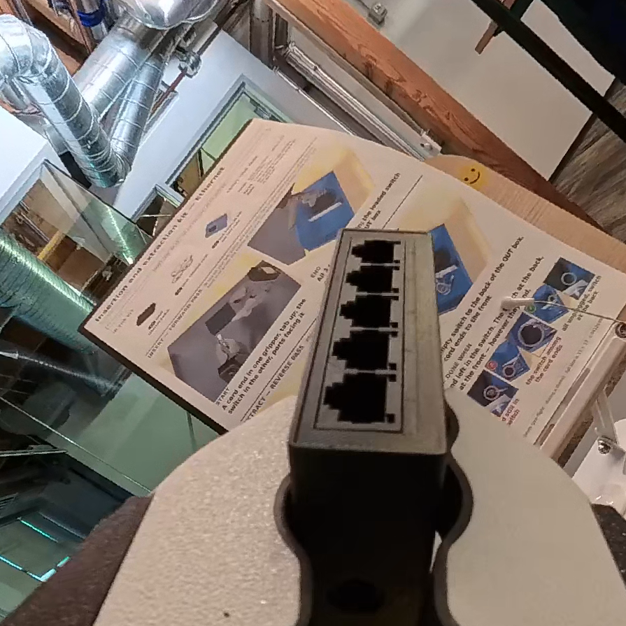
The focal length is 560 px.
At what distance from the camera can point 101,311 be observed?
23.62 inches

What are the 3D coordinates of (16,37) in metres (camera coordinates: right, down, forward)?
(-1.150, -1.040, 2.727)

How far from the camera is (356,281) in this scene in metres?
0.13

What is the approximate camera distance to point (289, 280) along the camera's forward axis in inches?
19.81

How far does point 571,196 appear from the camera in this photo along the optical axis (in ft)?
14.76

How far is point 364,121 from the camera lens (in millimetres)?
4968

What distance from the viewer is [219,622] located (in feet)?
0.22

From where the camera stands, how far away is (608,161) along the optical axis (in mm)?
4217

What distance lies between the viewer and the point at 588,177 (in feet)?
14.56

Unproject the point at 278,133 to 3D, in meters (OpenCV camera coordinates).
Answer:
(-0.027, -0.167, 0.623)

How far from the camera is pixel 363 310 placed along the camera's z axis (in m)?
0.12

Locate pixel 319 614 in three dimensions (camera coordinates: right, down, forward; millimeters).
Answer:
(1, 59, 100)
